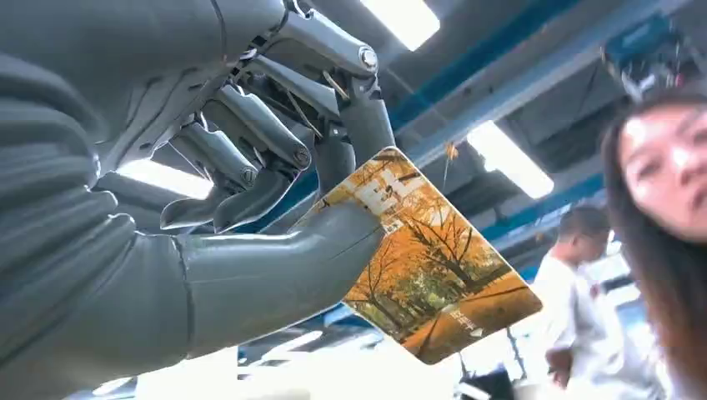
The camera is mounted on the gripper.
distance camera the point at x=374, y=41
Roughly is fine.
About 2.2m
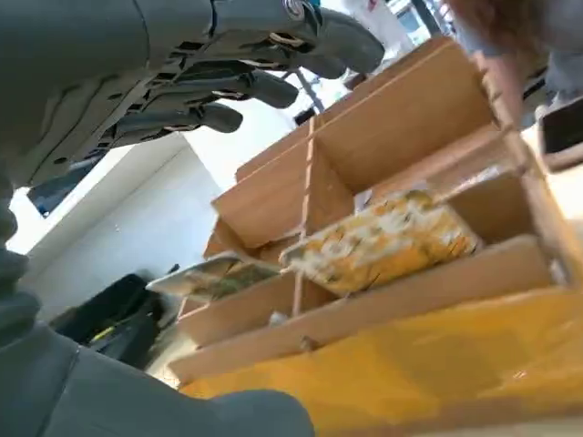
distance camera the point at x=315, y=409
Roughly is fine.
About 0.2m
